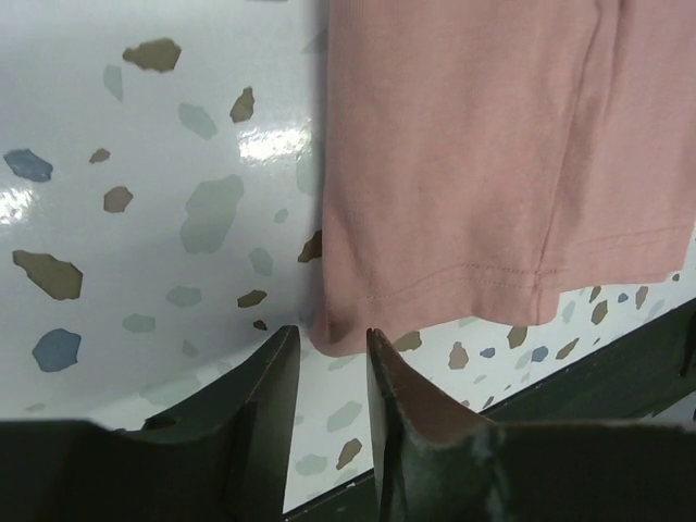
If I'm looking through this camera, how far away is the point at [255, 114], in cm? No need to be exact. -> 12 centimetres.
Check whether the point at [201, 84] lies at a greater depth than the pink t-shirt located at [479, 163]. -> No.
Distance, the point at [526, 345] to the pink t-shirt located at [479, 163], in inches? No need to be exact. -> 5 inches.
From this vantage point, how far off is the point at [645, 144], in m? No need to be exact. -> 0.20 metres.
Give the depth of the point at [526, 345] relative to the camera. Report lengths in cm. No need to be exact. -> 24 centimetres.
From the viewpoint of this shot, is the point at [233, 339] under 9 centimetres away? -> No.
